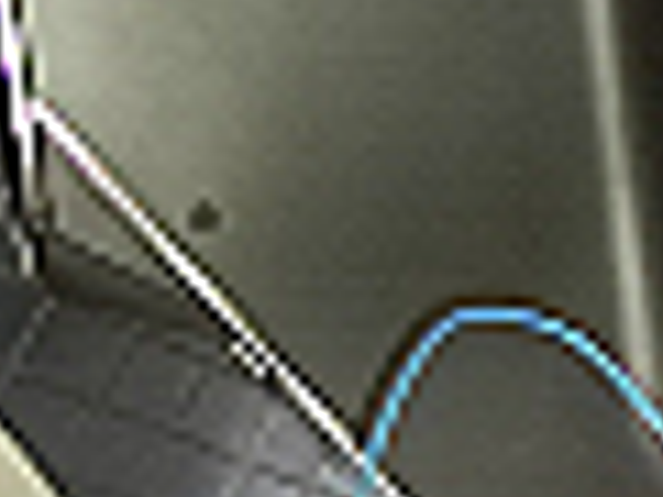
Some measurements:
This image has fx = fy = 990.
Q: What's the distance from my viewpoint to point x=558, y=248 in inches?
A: Approximately 13.5 inches
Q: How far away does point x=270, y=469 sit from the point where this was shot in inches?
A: Approximately 27.0 inches
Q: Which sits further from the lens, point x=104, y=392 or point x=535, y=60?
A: Point x=104, y=392
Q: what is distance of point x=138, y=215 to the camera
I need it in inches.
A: Approximately 12.5 inches
